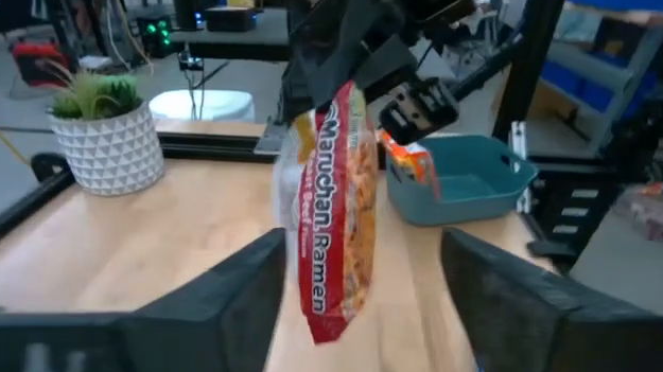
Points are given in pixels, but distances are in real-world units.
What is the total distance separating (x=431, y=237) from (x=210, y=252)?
0.297 m

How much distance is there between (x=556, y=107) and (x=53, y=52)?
477.3 cm

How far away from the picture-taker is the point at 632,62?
69.92 inches

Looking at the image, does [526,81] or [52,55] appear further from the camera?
[52,55]

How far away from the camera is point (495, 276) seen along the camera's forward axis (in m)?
0.076

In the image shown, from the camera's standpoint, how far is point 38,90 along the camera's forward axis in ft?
11.118

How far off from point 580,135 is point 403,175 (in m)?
3.083

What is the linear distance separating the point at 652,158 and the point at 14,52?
4615mm

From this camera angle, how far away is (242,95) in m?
1.605

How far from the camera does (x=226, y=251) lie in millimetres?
443

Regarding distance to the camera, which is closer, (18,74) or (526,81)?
(526,81)

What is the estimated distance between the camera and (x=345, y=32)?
0.665ft

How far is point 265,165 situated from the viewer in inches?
24.84

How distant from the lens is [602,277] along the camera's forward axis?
1508 mm

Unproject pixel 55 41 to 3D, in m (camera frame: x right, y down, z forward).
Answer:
(-2.842, -1.487, 3.540)

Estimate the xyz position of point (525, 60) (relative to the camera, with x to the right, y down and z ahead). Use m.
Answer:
(0.296, -0.191, 0.518)

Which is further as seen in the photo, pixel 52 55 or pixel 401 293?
pixel 52 55
